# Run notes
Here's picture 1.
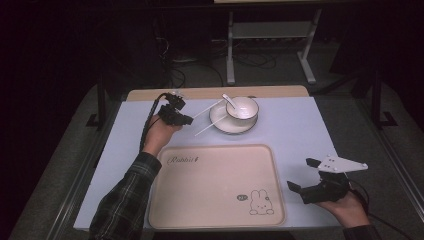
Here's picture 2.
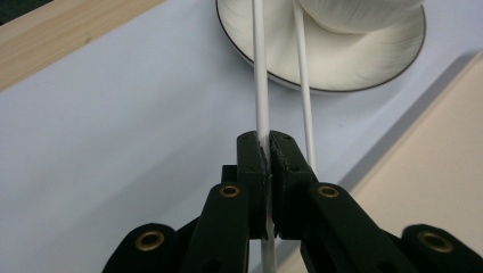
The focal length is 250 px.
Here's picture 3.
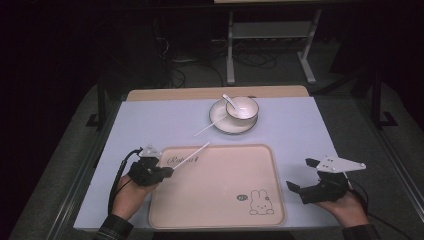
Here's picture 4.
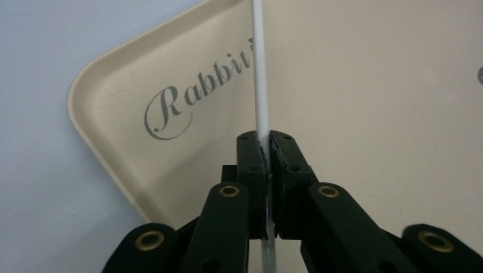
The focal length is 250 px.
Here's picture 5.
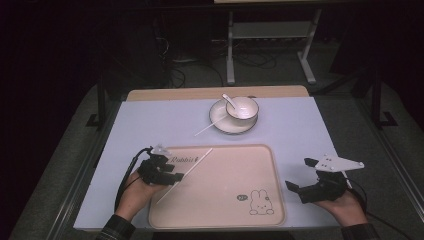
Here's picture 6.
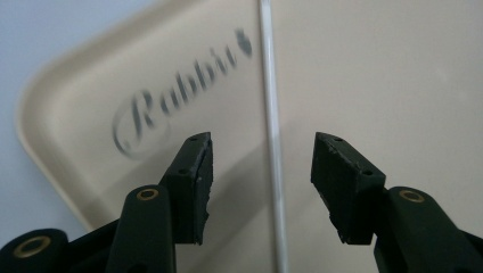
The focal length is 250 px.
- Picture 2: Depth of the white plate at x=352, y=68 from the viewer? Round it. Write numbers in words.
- twenty-two centimetres
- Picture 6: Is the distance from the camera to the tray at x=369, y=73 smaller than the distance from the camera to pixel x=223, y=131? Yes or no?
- no
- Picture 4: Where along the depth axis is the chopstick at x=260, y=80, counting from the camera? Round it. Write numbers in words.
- twelve centimetres
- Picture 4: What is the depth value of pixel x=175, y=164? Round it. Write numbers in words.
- fourteen centimetres
